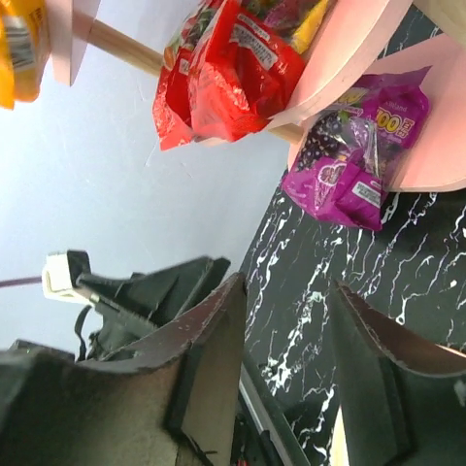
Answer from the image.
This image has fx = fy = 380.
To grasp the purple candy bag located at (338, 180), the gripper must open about 0.097m.
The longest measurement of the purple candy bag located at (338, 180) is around 0.163m.
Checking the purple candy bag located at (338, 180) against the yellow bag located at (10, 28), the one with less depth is the yellow bag.
